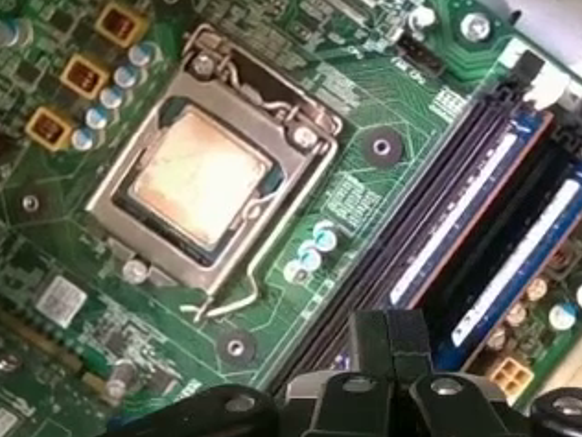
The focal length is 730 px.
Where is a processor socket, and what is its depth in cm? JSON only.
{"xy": [231, 150], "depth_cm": 20.9}
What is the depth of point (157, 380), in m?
0.221
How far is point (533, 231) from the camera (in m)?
0.190
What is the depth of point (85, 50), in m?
0.212
